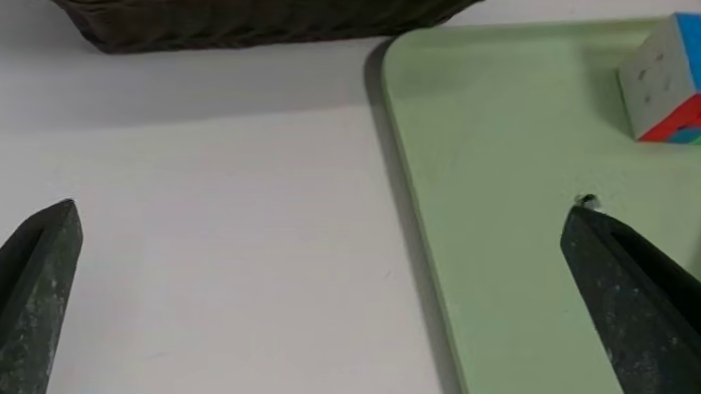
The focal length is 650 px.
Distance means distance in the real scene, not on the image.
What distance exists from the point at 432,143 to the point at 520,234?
0.074 metres

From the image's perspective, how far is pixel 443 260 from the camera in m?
0.368

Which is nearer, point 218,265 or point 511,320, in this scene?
point 218,265

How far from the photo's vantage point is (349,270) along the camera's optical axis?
0.356 m

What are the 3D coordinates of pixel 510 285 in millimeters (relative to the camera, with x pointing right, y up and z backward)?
(88, -50, -371)

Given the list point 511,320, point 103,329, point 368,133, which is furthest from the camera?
point 368,133

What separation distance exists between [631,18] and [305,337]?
318 mm

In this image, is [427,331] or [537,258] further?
[537,258]

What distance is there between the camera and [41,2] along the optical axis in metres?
0.390

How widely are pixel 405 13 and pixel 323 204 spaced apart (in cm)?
12.3

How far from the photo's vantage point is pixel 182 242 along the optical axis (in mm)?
341

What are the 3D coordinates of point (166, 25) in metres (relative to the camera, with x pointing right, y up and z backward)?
(-0.101, 0.094, -0.353)

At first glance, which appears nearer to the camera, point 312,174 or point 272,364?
point 272,364

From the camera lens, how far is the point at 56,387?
0.964 feet

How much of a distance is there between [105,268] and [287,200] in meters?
0.107

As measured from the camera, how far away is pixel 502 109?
0.426m

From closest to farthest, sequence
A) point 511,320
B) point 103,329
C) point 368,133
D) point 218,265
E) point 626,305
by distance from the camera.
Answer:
point 626,305
point 103,329
point 218,265
point 511,320
point 368,133

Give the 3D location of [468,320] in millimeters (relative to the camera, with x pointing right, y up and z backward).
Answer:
(62, -67, -356)

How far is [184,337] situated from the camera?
319 millimetres

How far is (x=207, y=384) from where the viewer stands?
311 millimetres

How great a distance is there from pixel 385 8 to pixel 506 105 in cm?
10.3

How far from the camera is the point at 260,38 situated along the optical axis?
39.7 cm

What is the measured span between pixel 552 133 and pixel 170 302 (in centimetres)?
25.7
